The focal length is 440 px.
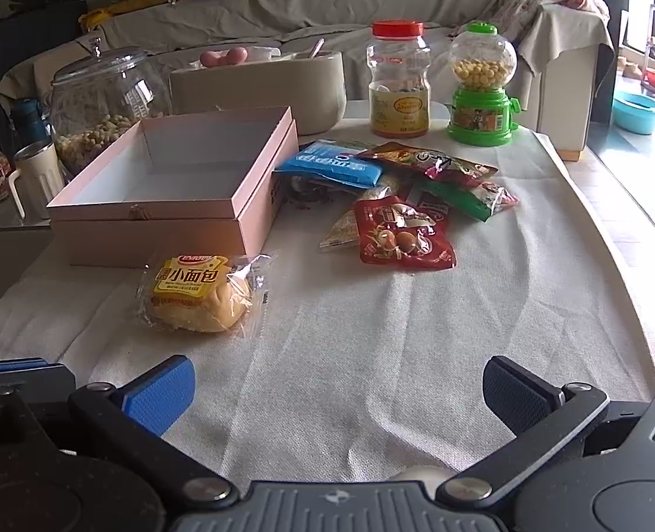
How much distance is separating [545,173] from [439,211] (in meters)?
0.16

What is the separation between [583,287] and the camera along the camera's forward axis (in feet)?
0.98

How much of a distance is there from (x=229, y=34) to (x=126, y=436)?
2326 mm

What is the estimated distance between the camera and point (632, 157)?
1.69 m

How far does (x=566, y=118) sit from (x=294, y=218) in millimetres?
1586

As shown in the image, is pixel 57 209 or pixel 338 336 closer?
pixel 338 336

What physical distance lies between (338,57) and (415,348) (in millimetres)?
417

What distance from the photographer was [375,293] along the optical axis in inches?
12.59

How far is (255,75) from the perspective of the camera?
0.52 m

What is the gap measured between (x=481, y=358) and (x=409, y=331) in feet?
0.17

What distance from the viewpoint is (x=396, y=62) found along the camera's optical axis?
0.49 meters

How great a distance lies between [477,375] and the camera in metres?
0.25

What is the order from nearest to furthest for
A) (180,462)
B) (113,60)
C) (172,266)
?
(180,462)
(172,266)
(113,60)

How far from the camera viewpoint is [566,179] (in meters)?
0.42

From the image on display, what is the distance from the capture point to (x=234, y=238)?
1.093 feet

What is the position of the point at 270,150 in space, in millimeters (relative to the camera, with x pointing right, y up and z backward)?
(-52, 105, -393)

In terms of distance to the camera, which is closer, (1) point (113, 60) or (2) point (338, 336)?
(2) point (338, 336)

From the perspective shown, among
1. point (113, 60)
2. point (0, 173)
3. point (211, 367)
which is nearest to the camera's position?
point (211, 367)

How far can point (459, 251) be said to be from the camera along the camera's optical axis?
350 mm

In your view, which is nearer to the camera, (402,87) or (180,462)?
(180,462)

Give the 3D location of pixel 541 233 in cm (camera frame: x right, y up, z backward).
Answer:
(18.7, 2.7, -35.7)

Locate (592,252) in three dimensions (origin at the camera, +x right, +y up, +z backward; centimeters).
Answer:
(22.4, 1.0, -32.8)

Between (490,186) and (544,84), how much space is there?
1.40m
